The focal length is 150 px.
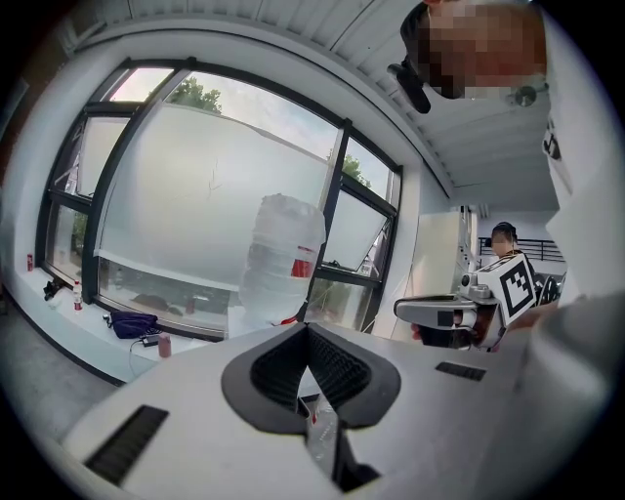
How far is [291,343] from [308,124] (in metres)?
1.609

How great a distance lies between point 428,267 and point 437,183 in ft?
5.029

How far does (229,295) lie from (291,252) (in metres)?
0.790

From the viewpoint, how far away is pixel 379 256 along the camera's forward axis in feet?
5.369

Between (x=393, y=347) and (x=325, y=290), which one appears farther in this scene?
(x=325, y=290)

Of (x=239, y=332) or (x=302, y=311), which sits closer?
(x=239, y=332)

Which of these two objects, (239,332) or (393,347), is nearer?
(393,347)

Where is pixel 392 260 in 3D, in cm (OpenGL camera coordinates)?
(91.2, -11.2, -154.3)

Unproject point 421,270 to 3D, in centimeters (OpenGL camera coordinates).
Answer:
(106.0, -19.0, -122.3)

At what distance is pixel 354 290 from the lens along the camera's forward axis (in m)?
1.537

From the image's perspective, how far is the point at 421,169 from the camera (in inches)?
57.14

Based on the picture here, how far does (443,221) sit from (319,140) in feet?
4.599

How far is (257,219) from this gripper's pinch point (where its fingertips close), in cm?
44.0

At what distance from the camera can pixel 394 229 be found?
1.591 metres

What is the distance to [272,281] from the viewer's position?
1.429ft

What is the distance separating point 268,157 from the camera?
3.270 ft

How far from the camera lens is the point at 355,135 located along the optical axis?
135.1cm

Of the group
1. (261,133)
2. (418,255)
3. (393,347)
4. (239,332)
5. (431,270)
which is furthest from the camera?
(418,255)

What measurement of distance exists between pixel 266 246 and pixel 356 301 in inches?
56.55

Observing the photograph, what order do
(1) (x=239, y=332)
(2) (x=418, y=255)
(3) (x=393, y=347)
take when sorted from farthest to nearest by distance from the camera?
(2) (x=418, y=255)
(1) (x=239, y=332)
(3) (x=393, y=347)

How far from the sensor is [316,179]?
3.894 ft

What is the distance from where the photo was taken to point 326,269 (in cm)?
120.3

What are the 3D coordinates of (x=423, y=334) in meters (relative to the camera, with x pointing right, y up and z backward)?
(0.162, -0.122, -0.166)

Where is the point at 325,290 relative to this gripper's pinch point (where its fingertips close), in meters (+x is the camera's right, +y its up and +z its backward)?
(0.129, -0.328, -1.255)

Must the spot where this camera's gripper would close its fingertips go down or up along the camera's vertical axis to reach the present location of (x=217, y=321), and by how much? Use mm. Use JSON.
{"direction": "down", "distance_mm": 477}

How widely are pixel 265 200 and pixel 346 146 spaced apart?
120.1cm

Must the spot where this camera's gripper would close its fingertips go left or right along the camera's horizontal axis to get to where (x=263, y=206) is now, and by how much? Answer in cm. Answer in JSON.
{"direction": "left", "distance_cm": 17.0}
